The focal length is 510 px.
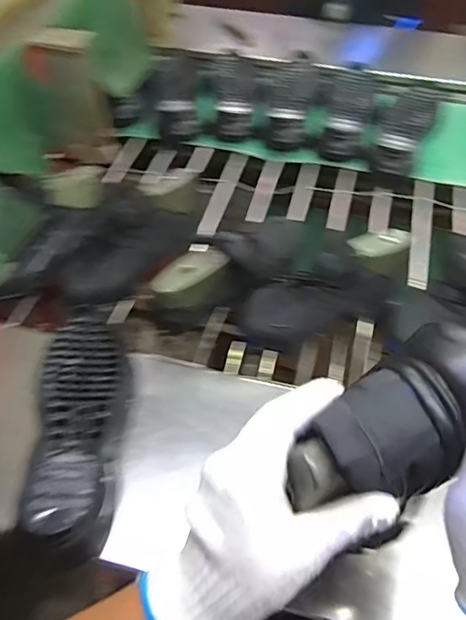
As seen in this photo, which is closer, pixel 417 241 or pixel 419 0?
pixel 417 241

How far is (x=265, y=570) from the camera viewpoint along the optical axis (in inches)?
11.58

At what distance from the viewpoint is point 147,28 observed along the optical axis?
1140 millimetres

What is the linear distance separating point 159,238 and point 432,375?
57.0cm

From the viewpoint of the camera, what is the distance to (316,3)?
1251 millimetres

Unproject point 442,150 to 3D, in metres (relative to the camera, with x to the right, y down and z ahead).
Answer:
(0.392, -0.300, 0.938)

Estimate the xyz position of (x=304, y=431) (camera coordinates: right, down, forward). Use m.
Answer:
(0.044, 0.074, 0.310)

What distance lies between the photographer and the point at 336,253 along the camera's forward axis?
647 millimetres

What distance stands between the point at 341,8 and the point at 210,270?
0.929 metres

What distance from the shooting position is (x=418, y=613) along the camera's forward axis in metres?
0.636

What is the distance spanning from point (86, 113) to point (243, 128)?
29.2 cm

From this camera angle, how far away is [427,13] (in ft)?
4.780

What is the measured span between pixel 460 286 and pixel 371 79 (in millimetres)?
595

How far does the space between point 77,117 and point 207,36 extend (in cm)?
48.8

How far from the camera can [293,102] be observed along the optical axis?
106.7 cm

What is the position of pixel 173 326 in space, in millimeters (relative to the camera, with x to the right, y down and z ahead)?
(-83, 23, 715)

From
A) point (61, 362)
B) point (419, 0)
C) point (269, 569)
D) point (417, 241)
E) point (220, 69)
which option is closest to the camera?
point (269, 569)

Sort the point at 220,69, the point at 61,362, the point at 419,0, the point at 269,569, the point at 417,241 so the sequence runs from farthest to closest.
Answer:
the point at 419,0
the point at 220,69
the point at 417,241
the point at 61,362
the point at 269,569

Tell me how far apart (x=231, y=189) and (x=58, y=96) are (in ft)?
1.039

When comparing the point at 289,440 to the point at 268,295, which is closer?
the point at 289,440

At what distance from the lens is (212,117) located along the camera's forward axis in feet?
3.256

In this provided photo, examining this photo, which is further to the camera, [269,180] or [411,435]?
[269,180]

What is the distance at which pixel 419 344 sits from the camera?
34.8 cm
